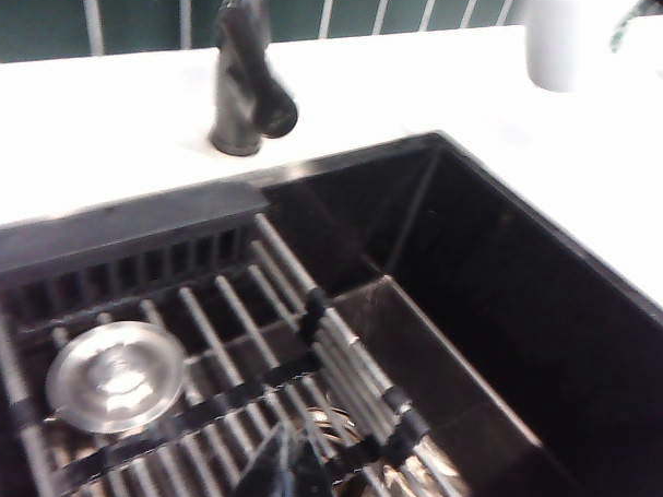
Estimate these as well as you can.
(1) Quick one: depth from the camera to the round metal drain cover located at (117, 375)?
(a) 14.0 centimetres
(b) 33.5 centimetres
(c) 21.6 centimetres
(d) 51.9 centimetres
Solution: b
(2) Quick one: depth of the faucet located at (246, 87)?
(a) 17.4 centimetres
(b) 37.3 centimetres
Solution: b
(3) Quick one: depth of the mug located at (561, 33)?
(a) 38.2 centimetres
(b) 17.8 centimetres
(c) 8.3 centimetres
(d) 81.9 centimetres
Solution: a
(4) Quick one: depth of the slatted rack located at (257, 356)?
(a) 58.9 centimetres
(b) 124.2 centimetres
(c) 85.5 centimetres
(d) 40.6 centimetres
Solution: d
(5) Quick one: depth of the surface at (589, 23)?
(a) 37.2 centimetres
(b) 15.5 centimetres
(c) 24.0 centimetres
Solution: a
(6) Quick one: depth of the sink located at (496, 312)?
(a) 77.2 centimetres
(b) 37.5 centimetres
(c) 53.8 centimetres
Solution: c
